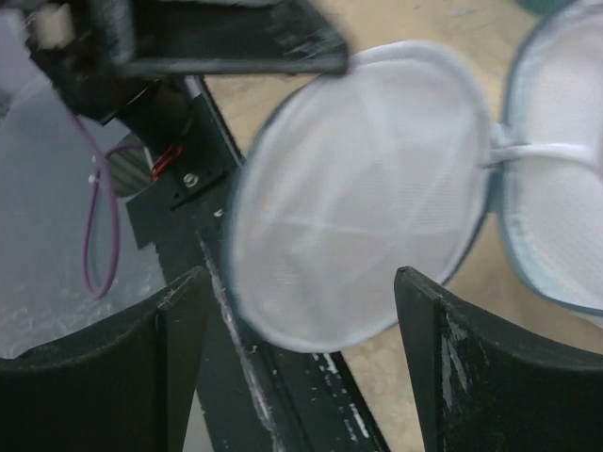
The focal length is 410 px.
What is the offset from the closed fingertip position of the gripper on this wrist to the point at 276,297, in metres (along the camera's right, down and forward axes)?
(-0.011, 0.013, 0.029)

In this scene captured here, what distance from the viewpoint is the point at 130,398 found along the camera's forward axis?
0.082 metres

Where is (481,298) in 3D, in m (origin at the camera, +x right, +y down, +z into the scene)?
(0.124, 0.050, 0.279)

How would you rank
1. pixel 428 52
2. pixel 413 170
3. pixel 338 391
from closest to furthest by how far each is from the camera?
pixel 428 52 < pixel 413 170 < pixel 338 391

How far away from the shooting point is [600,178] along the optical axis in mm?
208

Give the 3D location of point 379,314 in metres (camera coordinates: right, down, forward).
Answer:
(0.041, 0.046, 0.213)

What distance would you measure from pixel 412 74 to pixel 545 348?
5.27 inches

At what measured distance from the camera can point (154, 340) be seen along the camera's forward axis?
9.4 centimetres

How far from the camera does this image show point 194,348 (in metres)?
0.127

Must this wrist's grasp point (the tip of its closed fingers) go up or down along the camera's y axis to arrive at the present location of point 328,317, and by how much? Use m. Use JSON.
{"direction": "down", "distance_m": 0.027}

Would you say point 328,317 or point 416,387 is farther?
point 328,317

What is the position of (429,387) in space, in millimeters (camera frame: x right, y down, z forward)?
(35, 44, 110)

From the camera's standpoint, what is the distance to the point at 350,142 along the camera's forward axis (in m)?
0.172

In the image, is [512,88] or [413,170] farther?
[512,88]

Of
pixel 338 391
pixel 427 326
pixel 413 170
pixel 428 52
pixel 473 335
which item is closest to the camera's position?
pixel 473 335

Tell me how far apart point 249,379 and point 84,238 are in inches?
10.21

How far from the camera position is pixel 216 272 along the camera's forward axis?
14.42 inches

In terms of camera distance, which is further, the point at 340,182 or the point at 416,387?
the point at 340,182

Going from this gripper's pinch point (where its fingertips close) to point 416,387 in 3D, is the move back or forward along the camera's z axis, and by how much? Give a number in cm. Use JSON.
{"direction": "back", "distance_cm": 2.7}

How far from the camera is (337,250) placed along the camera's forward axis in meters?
0.188

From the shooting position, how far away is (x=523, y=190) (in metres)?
0.222

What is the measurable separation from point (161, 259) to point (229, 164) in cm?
11.4

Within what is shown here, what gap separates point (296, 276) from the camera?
7.12 inches

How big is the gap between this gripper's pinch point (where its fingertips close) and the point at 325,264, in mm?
39

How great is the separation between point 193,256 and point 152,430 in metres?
0.296

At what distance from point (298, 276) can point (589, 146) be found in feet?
0.551

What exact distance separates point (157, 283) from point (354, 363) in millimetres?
200
